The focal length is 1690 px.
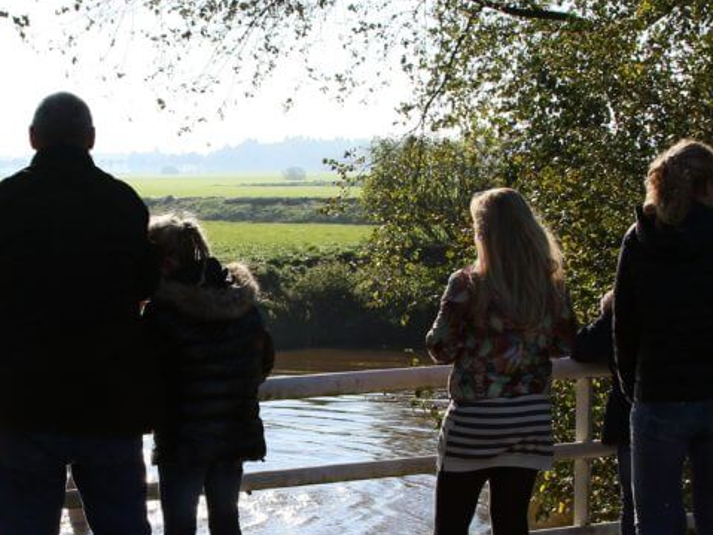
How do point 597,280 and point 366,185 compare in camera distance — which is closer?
point 597,280

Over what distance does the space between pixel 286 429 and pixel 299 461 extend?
4.34m

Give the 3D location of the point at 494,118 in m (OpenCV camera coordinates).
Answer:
(1.60, -1.73, 20.00)

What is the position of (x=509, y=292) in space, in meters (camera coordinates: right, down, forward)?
(0.55, 0.09, 6.11)

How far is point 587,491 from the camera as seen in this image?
7.20 m

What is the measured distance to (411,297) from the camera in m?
24.4

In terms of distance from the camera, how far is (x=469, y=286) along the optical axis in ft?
20.1

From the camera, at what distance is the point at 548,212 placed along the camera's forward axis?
17698 mm

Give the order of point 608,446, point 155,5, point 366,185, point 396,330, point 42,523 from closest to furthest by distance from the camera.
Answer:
point 42,523 < point 608,446 < point 155,5 < point 366,185 < point 396,330

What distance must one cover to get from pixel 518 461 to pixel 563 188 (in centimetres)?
1142

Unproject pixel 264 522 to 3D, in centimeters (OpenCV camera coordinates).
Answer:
(-127, 350, 2311)

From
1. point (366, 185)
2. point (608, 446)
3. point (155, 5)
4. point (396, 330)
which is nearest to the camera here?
point (608, 446)

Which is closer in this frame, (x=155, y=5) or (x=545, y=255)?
(x=545, y=255)

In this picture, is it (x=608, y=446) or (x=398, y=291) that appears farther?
(x=398, y=291)

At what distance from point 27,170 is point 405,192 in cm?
1586

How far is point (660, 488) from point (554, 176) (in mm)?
11252

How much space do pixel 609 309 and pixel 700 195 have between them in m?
0.72

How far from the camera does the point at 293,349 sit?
49.2 metres

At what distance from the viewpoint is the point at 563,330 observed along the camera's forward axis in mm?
6236

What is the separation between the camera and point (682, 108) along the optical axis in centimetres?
1643

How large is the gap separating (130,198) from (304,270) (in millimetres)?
54091

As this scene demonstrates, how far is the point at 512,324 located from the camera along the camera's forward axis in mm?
6106

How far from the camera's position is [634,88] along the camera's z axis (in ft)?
55.4
